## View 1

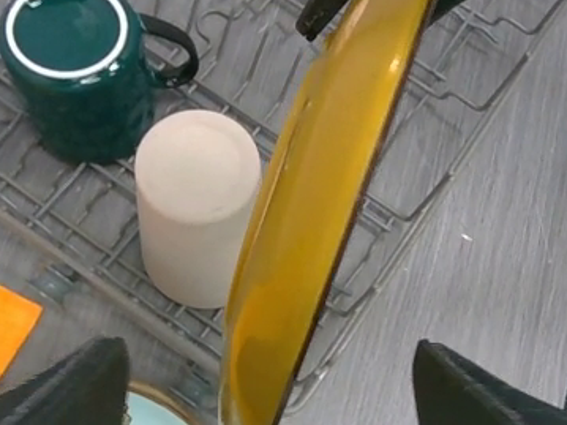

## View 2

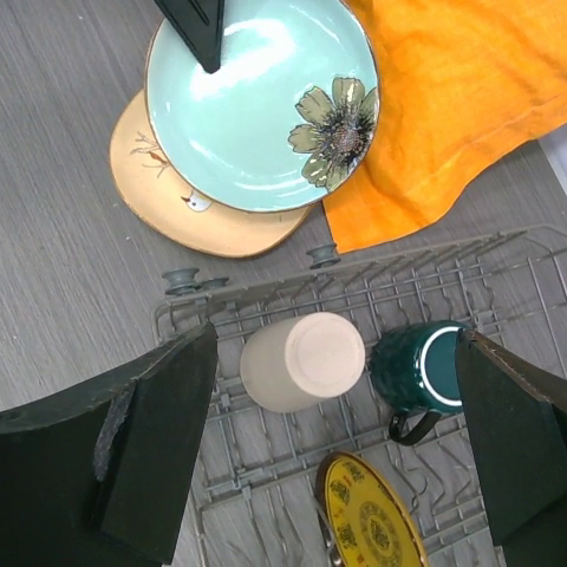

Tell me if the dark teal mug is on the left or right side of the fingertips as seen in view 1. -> left
